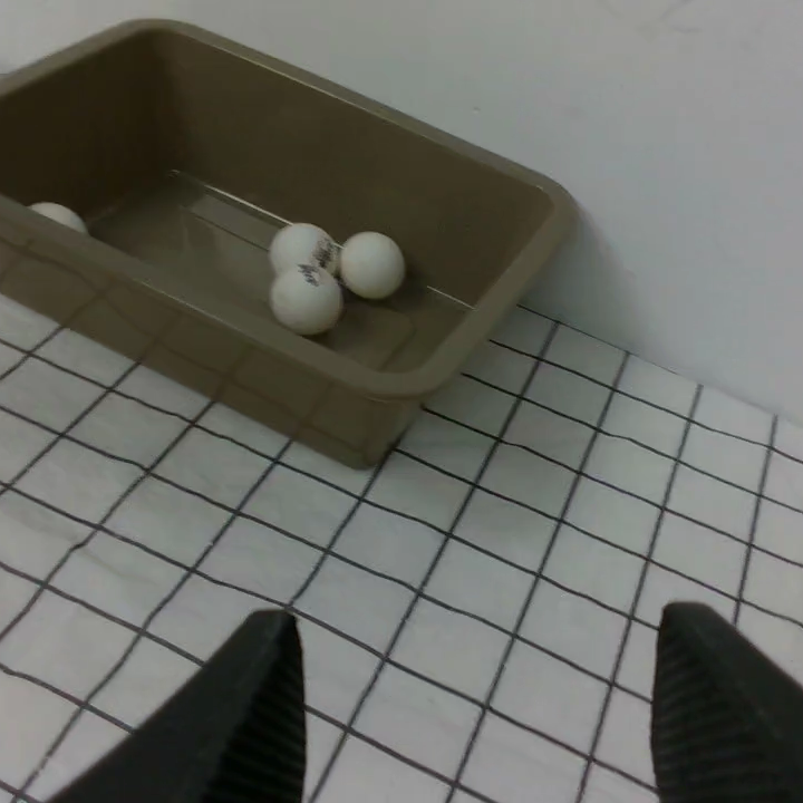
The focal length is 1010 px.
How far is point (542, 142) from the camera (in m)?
0.602
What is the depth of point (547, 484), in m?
0.573
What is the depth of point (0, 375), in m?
0.524
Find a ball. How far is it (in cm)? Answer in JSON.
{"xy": [375, 269], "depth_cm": 61.3}
